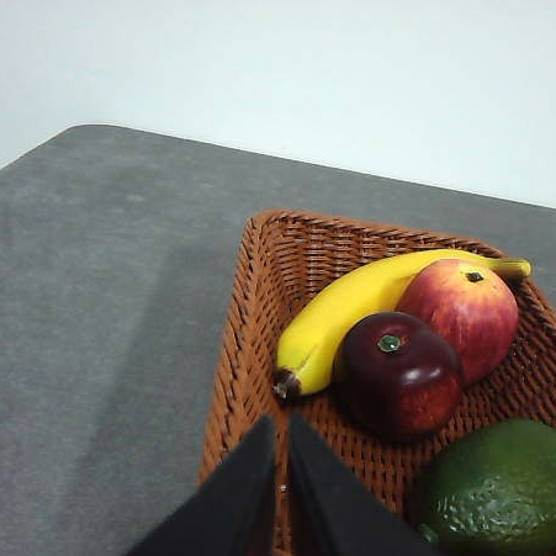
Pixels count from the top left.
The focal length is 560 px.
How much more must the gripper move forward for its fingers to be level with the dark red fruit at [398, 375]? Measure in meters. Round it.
0.13 m.

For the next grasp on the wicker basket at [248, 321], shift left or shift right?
Left.

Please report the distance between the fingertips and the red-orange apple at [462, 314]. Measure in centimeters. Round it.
22 cm.

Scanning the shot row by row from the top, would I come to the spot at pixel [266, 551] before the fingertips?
No.

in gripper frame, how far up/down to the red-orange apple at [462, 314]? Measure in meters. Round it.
Down: 0.05 m.

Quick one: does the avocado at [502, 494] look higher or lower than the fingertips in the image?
Lower.

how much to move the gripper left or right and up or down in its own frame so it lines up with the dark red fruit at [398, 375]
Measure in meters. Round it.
Right: 0.05 m; down: 0.06 m.

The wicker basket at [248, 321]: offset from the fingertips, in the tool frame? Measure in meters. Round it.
Left: 0.02 m; down: 0.04 m; forward: 0.15 m.

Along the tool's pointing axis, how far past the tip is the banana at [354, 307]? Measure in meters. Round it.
0.20 m.

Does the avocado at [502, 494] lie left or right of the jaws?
Right.

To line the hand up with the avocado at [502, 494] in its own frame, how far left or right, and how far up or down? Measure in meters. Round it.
Right: 0.09 m; down: 0.08 m.

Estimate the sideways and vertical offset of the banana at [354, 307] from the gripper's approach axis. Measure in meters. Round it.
Right: 0.04 m; down: 0.05 m.

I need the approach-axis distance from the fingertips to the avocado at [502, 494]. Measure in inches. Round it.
3 in.

